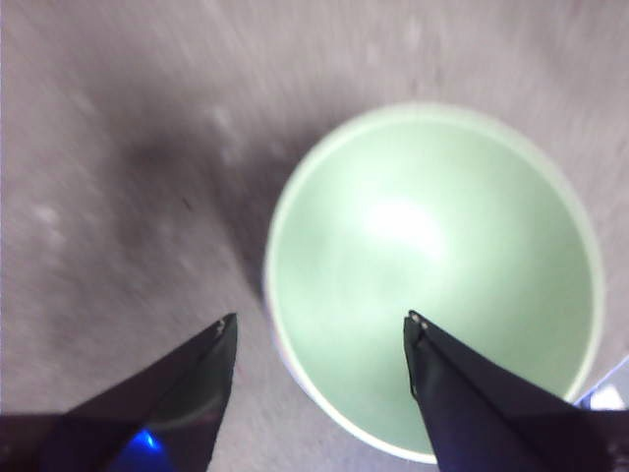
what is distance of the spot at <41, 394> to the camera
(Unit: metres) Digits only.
0.253
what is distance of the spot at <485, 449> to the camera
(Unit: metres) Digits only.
0.085
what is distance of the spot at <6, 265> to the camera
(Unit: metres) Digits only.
0.271
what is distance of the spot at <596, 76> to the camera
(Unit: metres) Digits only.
0.397
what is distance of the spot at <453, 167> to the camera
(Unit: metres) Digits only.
0.257
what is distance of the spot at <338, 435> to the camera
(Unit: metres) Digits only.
0.280
